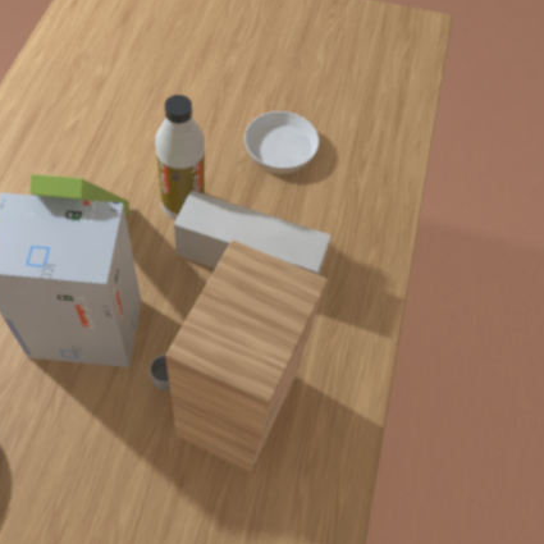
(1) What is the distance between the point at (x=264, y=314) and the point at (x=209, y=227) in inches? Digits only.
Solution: 9.8
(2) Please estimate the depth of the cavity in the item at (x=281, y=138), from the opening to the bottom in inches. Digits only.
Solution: 0.7
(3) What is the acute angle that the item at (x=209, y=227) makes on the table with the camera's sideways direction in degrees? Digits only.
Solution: 19
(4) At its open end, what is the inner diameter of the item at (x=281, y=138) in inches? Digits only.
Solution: 3.9
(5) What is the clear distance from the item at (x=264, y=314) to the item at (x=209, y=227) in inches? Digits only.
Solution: 3.6
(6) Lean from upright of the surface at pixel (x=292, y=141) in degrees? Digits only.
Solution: 90
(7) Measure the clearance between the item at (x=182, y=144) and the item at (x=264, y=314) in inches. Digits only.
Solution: 7.1
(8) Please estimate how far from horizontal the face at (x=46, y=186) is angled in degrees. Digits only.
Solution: 32
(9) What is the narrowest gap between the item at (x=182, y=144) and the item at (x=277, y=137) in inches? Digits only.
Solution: 3.3
